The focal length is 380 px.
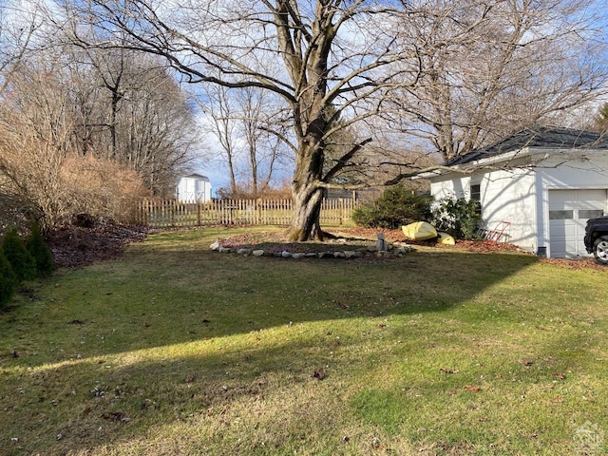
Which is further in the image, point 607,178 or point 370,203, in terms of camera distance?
point 370,203

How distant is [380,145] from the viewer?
37.2 feet

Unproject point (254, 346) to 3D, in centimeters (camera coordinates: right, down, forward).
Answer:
(-50, 119, 381)

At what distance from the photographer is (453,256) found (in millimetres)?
9648

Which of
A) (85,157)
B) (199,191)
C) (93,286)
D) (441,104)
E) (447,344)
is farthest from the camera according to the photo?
(199,191)

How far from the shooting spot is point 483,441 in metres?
2.29

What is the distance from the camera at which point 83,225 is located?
39.5 feet

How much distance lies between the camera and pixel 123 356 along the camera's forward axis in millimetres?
3516

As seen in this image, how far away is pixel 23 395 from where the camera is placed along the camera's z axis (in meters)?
2.80

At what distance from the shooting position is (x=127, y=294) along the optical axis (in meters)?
5.66

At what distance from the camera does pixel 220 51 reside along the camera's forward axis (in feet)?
29.4

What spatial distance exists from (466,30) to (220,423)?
7.42 metres

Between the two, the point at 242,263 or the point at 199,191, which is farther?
the point at 199,191

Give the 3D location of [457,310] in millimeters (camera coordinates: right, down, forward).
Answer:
(2079, 1114, 5113)

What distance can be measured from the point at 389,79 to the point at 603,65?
10616mm

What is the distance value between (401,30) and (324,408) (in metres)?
7.13

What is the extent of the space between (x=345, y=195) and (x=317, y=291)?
25.3 meters

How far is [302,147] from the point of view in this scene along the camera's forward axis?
10477 millimetres

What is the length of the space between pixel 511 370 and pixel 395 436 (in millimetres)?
1548

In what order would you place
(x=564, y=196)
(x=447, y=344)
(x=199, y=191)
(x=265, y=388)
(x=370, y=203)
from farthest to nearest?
(x=199, y=191) → (x=370, y=203) → (x=564, y=196) → (x=447, y=344) → (x=265, y=388)

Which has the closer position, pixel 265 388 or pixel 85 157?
pixel 265 388

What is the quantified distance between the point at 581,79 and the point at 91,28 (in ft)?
51.0

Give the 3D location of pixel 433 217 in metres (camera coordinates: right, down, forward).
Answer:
(4.97, -0.42, 14.46)
